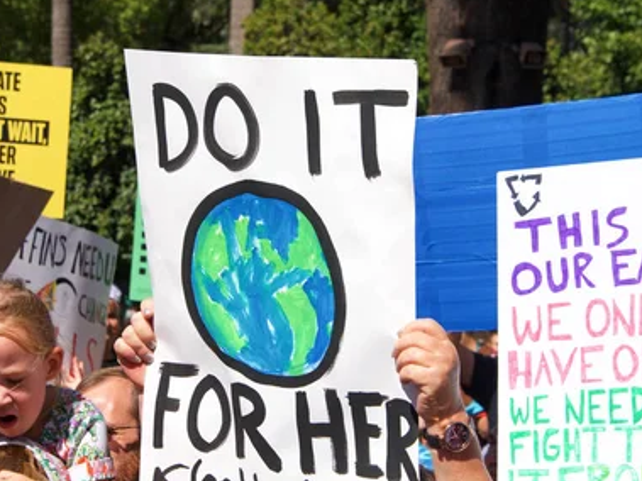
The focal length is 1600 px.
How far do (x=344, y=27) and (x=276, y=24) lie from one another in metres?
1.32

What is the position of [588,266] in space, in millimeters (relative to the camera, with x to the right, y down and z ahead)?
(500, 49, 3008)

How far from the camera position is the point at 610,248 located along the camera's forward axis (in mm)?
2986

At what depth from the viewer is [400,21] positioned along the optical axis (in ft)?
70.2

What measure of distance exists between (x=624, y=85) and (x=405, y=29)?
399 centimetres

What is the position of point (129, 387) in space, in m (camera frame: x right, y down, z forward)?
(-0.50, 0.38, 4.16)

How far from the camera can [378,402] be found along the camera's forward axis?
2794 millimetres

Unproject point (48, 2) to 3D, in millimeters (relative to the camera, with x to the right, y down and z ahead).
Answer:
(-5773, -5040, 33744)

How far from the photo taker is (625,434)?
9.47ft

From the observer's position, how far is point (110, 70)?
17.4 metres

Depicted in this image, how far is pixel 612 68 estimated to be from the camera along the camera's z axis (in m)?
18.5

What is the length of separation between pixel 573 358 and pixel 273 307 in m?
0.56

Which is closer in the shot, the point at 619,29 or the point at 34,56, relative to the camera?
the point at 619,29

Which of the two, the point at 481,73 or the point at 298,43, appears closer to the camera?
the point at 481,73

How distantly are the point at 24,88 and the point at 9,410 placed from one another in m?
5.81

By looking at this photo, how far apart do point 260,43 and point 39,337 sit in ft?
58.2

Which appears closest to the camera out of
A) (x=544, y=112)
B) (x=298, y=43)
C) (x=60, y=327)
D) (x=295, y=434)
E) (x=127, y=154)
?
(x=295, y=434)

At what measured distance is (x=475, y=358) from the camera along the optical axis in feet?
16.9

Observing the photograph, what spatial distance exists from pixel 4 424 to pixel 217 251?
62 centimetres

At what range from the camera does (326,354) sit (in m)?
2.86

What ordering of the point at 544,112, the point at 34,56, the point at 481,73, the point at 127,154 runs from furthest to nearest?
1. the point at 34,56
2. the point at 127,154
3. the point at 481,73
4. the point at 544,112

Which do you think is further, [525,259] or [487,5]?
[487,5]

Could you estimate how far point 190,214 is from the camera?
307 cm
